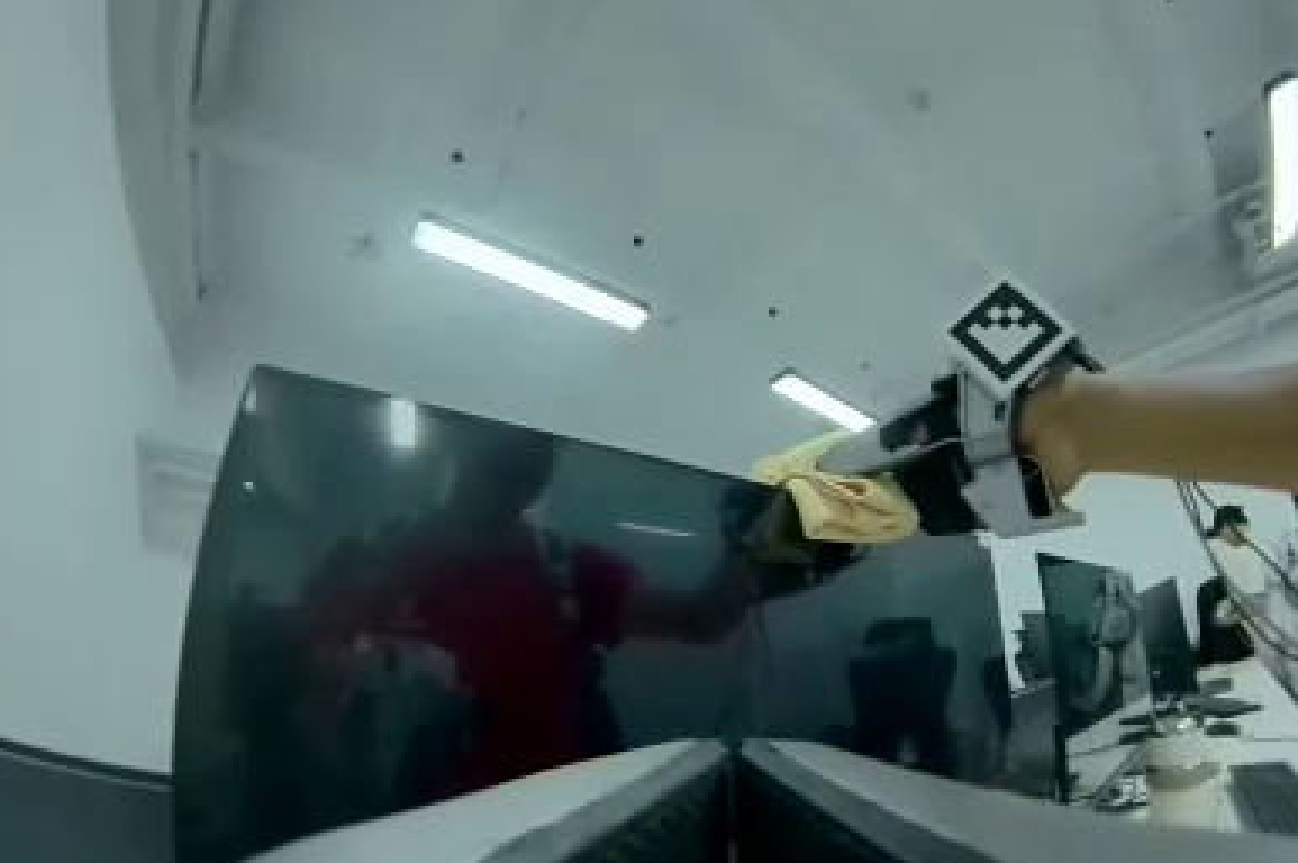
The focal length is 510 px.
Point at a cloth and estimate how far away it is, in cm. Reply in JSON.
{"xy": [837, 510], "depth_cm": 34.1}
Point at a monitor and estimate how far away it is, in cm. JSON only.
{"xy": [1168, 642], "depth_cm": 128.5}
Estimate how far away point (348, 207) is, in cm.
227.8
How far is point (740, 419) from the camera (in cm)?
451.7
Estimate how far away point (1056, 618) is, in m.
0.61
